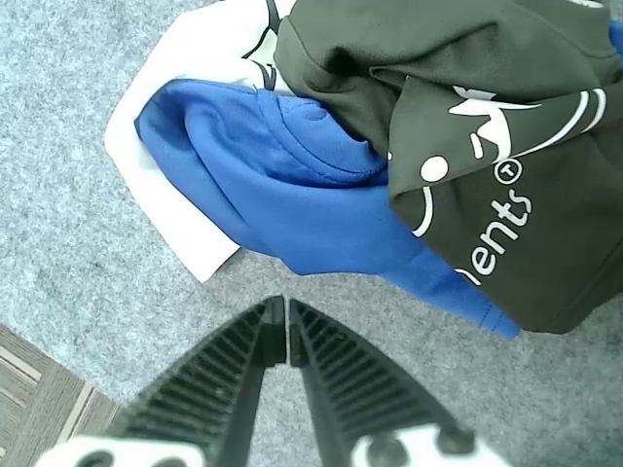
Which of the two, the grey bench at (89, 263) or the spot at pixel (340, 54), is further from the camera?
grey bench at (89, 263)
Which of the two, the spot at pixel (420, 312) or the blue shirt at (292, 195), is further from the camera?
spot at pixel (420, 312)
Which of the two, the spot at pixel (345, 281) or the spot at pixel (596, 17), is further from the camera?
spot at pixel (345, 281)
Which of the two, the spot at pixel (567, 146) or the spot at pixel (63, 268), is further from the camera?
spot at pixel (63, 268)
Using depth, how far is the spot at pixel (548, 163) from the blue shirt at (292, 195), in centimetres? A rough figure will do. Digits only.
12
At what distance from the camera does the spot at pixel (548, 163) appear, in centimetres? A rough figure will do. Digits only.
20
